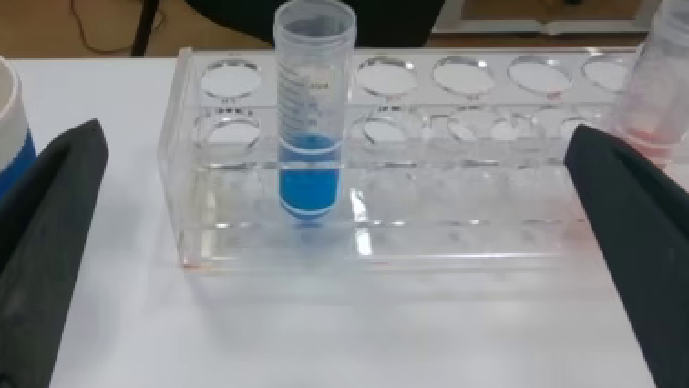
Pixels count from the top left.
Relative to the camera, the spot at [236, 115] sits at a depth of 25 cm.
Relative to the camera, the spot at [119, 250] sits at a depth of 28 cm.
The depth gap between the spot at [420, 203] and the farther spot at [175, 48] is 133 cm.
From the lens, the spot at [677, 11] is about 23 cm away.
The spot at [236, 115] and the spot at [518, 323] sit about 15 cm from each other.
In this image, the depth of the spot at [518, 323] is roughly 27 cm.
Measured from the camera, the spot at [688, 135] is 25 cm away.
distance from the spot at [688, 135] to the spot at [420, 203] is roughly 11 cm
